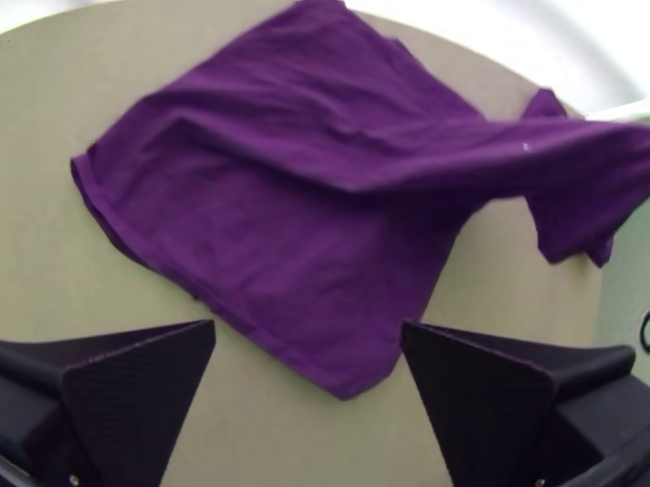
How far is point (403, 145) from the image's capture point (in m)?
0.335

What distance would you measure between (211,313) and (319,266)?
122mm

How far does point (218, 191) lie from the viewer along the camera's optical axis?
29.8cm

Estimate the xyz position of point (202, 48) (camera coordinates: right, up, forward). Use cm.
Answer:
(-14.0, 23.0, 29.7)

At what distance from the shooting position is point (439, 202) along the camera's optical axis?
1.123 feet

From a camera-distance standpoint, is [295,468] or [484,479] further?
[295,468]

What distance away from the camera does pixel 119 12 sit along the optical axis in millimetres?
262

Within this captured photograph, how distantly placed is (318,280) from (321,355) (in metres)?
0.083

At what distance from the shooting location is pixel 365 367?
33.2 centimetres

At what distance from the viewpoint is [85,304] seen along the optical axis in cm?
26.2

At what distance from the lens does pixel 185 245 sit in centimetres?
29.0

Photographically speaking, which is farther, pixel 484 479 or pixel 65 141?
pixel 65 141

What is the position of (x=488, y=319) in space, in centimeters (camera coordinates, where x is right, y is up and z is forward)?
(23.8, -10.8, 40.2)

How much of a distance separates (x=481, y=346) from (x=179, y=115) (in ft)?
1.065

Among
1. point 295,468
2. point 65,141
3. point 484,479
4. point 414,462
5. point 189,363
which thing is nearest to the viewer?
point 484,479

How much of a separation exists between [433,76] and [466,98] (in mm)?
69

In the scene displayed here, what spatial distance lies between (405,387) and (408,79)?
1.296ft

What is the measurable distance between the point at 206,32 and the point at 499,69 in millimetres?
462

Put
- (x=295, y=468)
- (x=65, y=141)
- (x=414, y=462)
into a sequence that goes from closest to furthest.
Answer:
(x=65, y=141), (x=295, y=468), (x=414, y=462)

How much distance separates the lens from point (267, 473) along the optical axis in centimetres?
31.3

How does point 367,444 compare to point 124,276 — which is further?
point 367,444

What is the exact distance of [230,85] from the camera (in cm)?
29.2

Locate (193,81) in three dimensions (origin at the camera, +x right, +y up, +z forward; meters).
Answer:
(-0.138, 0.174, 0.283)
